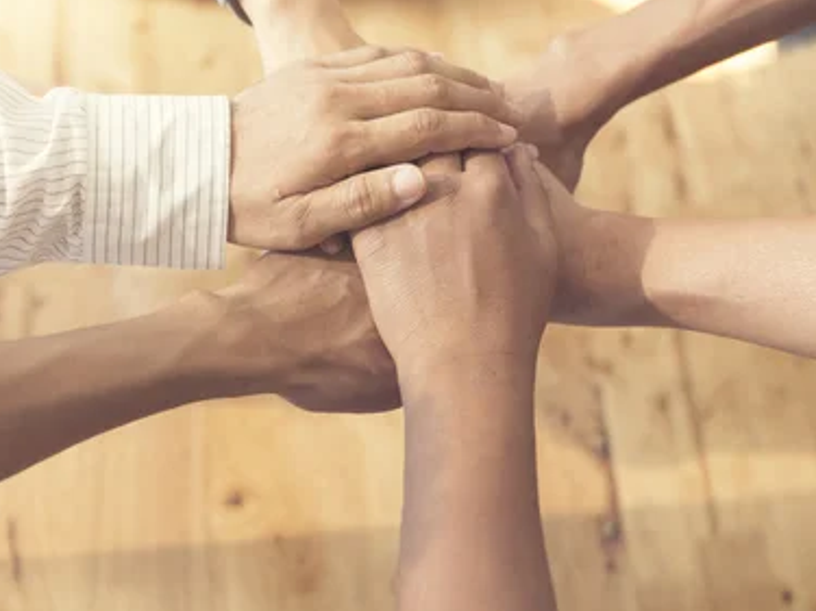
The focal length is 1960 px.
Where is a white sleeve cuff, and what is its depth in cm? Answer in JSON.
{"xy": [157, 181], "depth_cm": 114.6}
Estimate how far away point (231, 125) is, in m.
1.170
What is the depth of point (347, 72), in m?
1.167
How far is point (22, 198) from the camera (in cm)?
111.1
